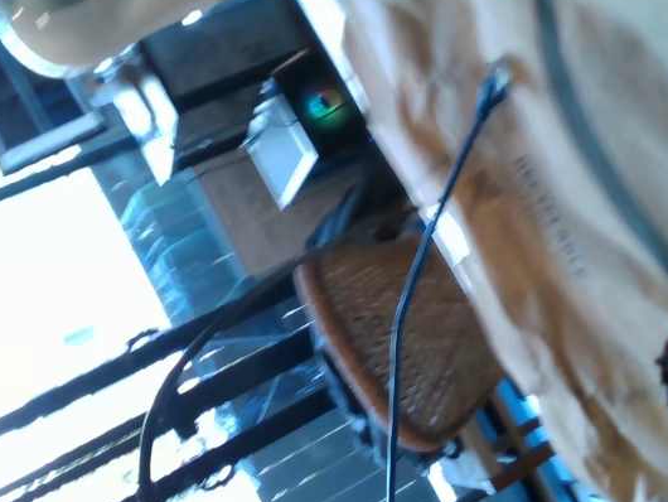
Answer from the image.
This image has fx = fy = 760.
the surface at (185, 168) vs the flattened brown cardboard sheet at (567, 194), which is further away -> The surface at (185, 168) is further.
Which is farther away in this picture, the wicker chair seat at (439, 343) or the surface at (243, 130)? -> The surface at (243, 130) is farther.
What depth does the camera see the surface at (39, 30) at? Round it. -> The surface at (39, 30) sits about 56 cm away.
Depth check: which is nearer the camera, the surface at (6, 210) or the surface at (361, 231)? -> The surface at (361, 231).
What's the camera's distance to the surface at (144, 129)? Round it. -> I'd estimate 219 cm.
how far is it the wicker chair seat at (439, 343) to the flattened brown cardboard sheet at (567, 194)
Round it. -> approx 117 cm
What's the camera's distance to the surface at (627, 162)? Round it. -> About 44 cm from the camera.
